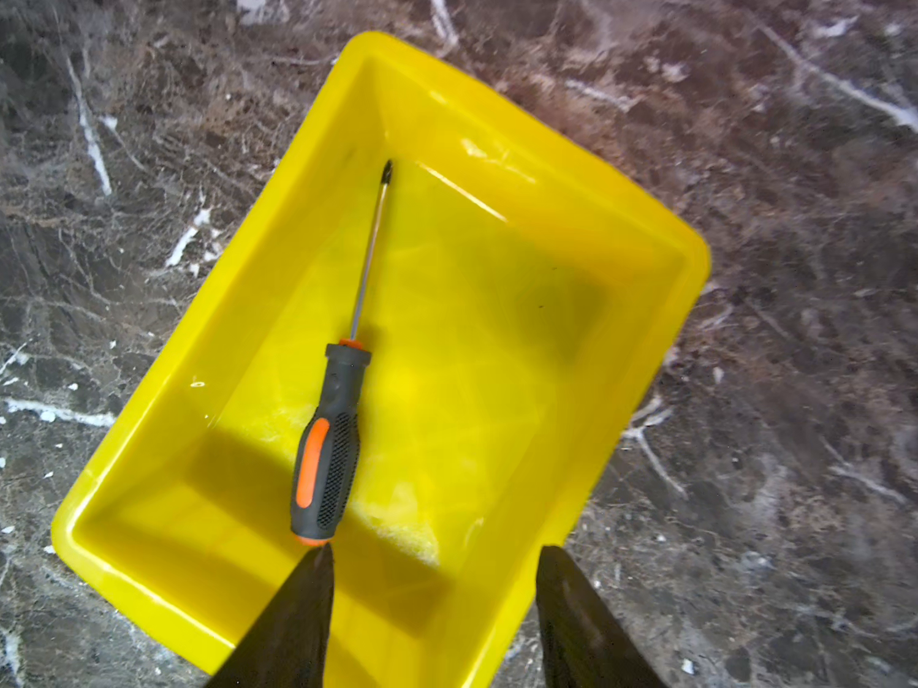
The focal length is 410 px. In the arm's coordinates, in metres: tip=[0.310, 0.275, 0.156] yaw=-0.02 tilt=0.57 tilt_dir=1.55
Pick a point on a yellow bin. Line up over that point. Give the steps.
Yellow bin: pixel (541, 272)
Spot straight below the gripper: (428, 449)
Offset right in the picture ≈ 0.067 m
Offset up in the picture ≈ 0.095 m
Picture right, in the arm's axes = (cos(yaw), sin(yaw)) = (cos(-0.02), sin(-0.02)) = (1.000, -0.020)
Picture up, in the arm's axes = (-sin(yaw), cos(yaw)) = (0.020, 1.000)
Move = offset right · picture right + offset up · picture up = 0.067 · (1.000, -0.020) + 0.095 · (0.020, 1.000) = (0.069, 0.094) m
New position = tip + move = (0.310, 0.275) + (0.069, 0.094) = (0.379, 0.369) m
Distance to move = √(0.069² + 0.094²) = 0.117 m
Lined up before the move (within 0.02 m)? 0.117 ≥ 0.02, so no
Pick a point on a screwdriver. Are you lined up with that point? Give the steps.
Screwdriver: pixel (328, 446)
Spot straight below the gripper: (428, 449)
Offset right in the picture ≈ -0.050 m
Offset up in the picture ≈ 0.007 m
Picture right, in the arm's axes = (cos(yaw), sin(yaw)) = (cos(-0.02), sin(-0.02)) = (1.000, -0.020)
Picture up, in the arm's axes = (-sin(yaw), cos(yaw)) = (0.020, 1.000)
Move = offset right · picture right + offset up · picture up = -0.050 · (1.000, -0.020) + 0.007 · (0.020, 1.000) = (-0.050, 0.008) m
New position = tip + move = (0.310, 0.275) + (-0.050, 0.008) = (0.260, 0.283) m
Distance to move = √((-0.050)² + 0.008²) = 0.051 m
Lined up (within 0.02 m)? 0.051 ≥ 0.02, so no
